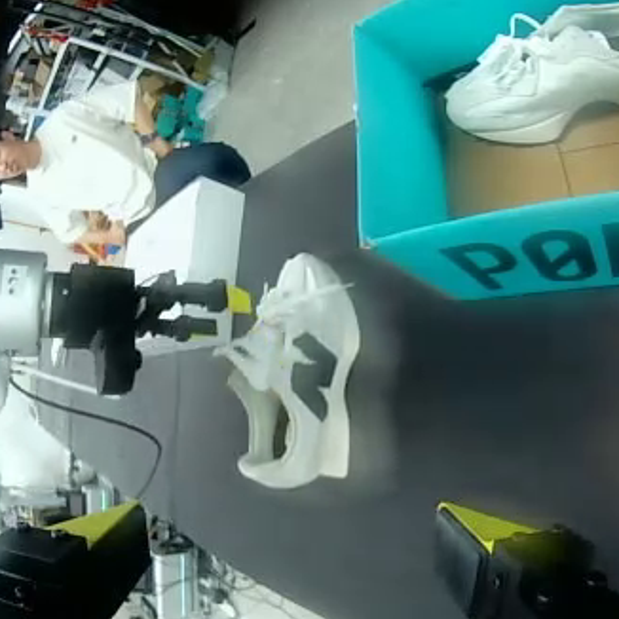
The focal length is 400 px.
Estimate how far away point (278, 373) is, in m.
0.42
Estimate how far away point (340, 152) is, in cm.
52.9
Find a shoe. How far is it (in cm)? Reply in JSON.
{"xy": [299, 327], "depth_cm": 44.4}
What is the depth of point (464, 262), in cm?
28.1
